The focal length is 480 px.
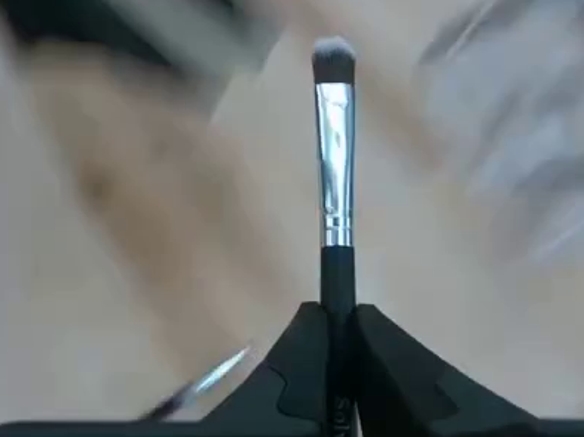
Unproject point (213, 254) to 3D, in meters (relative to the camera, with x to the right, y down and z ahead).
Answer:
(-0.041, 0.019, 0.250)

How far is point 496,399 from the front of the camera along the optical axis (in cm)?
6.3

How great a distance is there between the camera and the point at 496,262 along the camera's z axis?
26.6cm

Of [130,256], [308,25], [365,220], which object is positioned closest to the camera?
[130,256]

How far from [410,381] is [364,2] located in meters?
0.341

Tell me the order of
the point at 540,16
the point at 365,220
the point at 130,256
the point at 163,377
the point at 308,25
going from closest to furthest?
the point at 163,377
the point at 130,256
the point at 365,220
the point at 308,25
the point at 540,16

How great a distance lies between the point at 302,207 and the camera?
10.59 inches

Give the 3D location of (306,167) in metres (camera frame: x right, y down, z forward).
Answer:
(0.009, -0.030, 0.282)

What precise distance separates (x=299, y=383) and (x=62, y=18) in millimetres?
154

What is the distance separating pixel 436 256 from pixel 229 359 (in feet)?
0.411

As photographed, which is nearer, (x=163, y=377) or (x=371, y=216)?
(x=163, y=377)

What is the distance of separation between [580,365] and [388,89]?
0.197m

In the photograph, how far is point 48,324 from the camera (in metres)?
0.225

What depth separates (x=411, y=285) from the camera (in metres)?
0.254

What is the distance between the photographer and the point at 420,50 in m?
0.337

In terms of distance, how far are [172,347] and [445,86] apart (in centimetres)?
24.1

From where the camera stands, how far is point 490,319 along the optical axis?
25.0cm

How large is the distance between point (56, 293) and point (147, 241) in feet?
0.163

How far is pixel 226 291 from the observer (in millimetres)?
242

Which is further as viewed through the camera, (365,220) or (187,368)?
(365,220)

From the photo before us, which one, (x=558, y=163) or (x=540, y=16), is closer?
(x=558, y=163)

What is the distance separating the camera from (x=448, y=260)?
0.864 ft

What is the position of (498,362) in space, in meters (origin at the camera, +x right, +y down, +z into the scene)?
(0.105, 0.073, 0.240)
